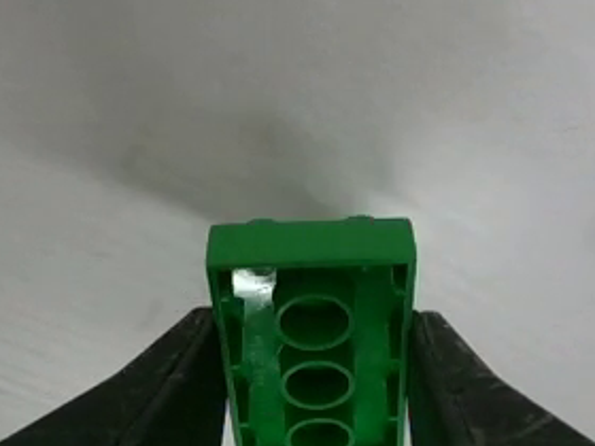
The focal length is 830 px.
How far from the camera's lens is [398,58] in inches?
5.84

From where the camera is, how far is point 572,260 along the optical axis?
0.175 meters

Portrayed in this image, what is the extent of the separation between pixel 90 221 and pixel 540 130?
0.292 feet

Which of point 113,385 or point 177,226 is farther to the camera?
point 177,226

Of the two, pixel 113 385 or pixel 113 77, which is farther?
pixel 113 77

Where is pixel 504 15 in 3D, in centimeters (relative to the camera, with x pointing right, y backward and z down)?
(3.6, -14.4, -3.6)

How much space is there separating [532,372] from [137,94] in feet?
0.364

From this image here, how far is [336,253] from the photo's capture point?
0.410 ft

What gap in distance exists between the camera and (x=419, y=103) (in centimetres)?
15.3

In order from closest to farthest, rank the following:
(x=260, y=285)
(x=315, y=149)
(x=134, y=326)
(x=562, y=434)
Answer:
(x=562, y=434)
(x=260, y=285)
(x=315, y=149)
(x=134, y=326)

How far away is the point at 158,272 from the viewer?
0.568 feet

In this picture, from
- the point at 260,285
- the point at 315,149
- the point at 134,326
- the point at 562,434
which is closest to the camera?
the point at 562,434

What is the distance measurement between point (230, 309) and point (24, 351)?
7.1 centimetres

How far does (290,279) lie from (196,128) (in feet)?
0.129

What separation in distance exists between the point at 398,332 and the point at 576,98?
0.058 metres

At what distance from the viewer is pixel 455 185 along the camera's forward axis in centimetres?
16.4

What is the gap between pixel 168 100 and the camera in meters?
0.152

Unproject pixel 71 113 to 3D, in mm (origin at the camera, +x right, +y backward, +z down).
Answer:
(-41, -152, -20)

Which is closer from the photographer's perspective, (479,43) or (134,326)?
(479,43)

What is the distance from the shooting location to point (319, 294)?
0.129m

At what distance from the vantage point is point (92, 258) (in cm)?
17.0

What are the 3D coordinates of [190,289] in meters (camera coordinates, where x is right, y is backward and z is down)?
(-0.022, -0.176, 0.014)

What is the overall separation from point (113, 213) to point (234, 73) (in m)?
0.038
